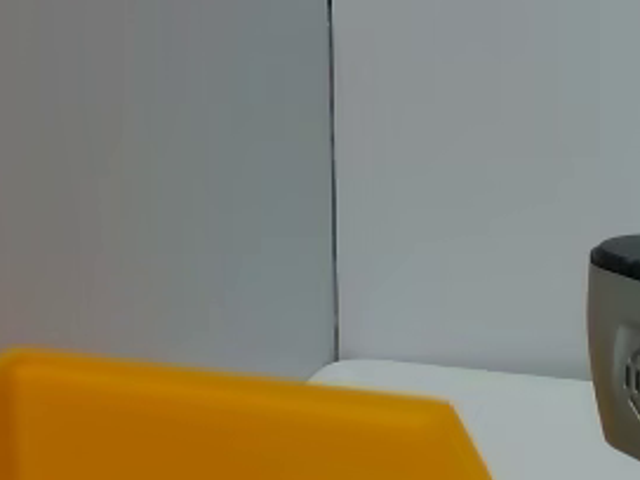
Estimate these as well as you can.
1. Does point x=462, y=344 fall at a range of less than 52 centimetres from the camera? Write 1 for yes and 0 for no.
0
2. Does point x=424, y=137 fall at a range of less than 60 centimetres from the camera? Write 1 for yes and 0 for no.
0
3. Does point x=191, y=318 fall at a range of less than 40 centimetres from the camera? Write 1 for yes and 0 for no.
0
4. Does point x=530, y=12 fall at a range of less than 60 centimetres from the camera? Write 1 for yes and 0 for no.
0
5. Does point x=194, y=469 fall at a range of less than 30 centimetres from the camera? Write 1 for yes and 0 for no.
0
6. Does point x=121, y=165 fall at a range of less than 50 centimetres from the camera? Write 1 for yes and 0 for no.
0
